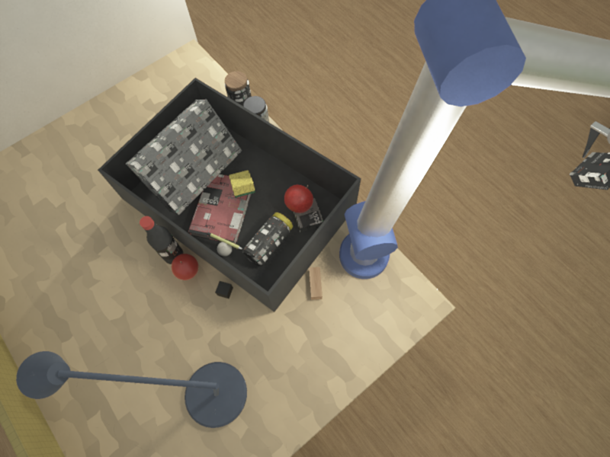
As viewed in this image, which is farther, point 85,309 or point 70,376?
point 85,309

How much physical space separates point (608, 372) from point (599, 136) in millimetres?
1267

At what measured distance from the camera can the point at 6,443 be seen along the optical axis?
1.92m

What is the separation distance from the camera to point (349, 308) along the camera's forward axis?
1.24 meters

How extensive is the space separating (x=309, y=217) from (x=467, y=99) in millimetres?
751

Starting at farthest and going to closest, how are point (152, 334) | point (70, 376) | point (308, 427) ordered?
point (152, 334), point (308, 427), point (70, 376)

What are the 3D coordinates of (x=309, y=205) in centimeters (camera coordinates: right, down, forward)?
(1.4, -6.6, 127.3)

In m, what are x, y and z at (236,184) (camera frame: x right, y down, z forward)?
(-0.194, -0.125, 1.283)

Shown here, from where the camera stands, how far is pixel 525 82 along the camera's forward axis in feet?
2.09

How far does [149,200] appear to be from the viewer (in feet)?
4.54

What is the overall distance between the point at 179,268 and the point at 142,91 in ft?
2.33

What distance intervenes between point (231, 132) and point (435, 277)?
123.8 cm

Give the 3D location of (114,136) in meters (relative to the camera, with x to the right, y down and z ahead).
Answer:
(-0.627, -0.303, 1.485)

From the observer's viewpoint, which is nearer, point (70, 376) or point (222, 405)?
point (70, 376)

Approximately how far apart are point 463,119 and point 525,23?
6.732ft

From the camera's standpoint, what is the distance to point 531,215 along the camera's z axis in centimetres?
228.3

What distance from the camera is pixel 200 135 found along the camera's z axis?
128.3cm

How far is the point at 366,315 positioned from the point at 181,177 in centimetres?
64.1

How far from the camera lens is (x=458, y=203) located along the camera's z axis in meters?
2.32

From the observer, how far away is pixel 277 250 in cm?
130.6

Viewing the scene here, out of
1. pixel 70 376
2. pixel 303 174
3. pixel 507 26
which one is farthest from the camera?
pixel 303 174

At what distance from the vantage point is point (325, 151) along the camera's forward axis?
2.47 metres
